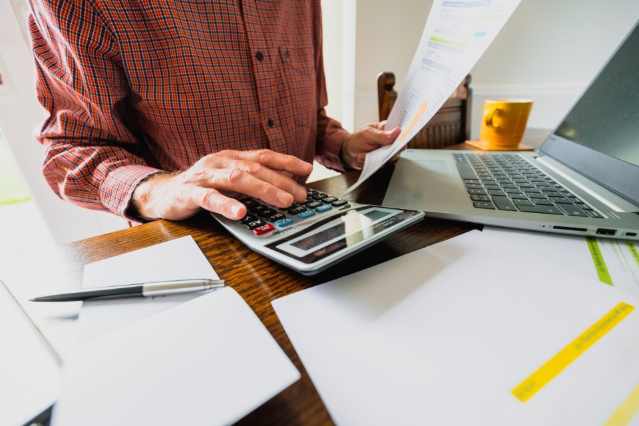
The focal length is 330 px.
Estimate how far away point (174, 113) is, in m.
0.437
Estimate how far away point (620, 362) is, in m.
0.164
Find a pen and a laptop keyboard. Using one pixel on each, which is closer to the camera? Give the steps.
Pen: pixel (136, 289), depth ≈ 21.3 cm
Laptop keyboard: pixel (516, 186), depth ≈ 33.7 cm
Depths: 21.3 < 33.7
Answer: pen
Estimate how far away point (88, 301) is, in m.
0.213
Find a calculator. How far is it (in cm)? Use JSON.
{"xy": [315, 228], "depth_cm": 25.5}
